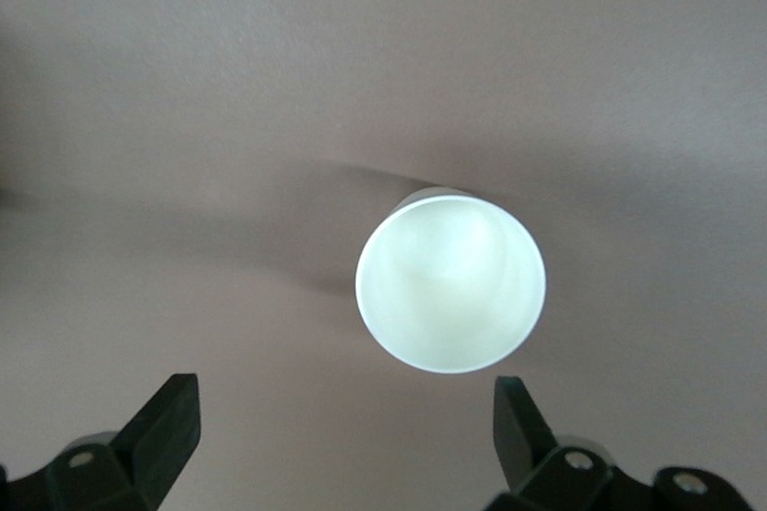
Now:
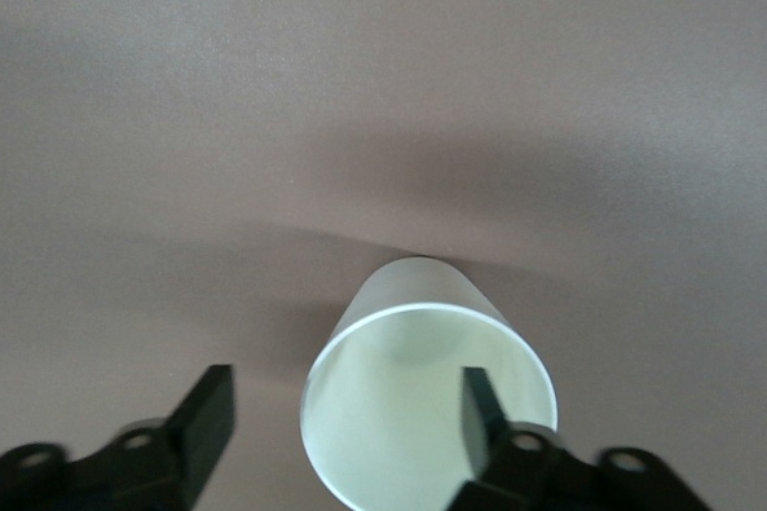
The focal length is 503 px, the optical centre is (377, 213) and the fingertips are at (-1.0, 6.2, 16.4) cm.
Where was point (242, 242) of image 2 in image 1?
[295, 179]
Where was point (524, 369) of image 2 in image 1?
[524, 262]
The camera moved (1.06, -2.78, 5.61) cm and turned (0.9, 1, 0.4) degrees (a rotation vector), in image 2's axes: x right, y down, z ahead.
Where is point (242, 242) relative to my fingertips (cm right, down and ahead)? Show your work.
Same point in image 1: (295, 179)
Lens distortion: small
With the camera's turn undone = (295, 179) rotated by (-0.9, -1, -0.4) degrees = (286, 187)
Shift in y = 187 - 242 = -55 px
Pixels from centre = 187 - 213 = -26 px
Depth = (focal length * move down - pixels from centre * move ahead) / shift = (503 * (-2.78) - (-26) * 5.61) / (-55) = (-1398.34 - (-145.86)) / (-55) = -1252.48 / (-55) = 22.8 cm
Right of the camera = (x - centre x) * depth / focal length = (242 - 377) * 22.8 / 503 = -6.1 cm
Down from the camera = (y - centre y) * depth / focal length = (242 - 213) * 22.8 / 503 = 1.3 cm
From the fingertips = (right, down, depth) - fingertips = (-6.1, 1.3, 22.8) - (-1.0, 6.2, 16.4) = (-5.1, -4.9, 6.4) cm
Between the fingers? no
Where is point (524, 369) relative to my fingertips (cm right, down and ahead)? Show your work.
Same point in image 1: (524, 262)
Lens distortion: small
With the camera's turn undone = (524, 262) rotated by (-0.9, -1, -0.4) degrees = (515, 269)
Shift in y = 269 - 369 = -100 px
Pixels from centre = 269 - 213 = 56 px
Depth = (focal length * move down - pixels from centre * move ahead) / shift = (503 * (-2.78) - 56 * 5.61) / (-100) = (-1398.34 - 314.16) / (-100) = -1712.5 / (-100) = 17.1 cm
Right of the camera = (x - centre x) * depth / focal length = (524 - 377) * 17.1 / 503 = 5.0 cm
Down from the camera = (y - centre y) * depth / focal length = (369 - 213) * 17.1 / 503 = 5.3 cm
From the fingertips = (right, down, depth) - fingertips = (5.0, 5.3, 17.1) - (-1.0, 6.2, 16.4) = (6.0, -0.9, 0.7) cm
Between the fingers? no
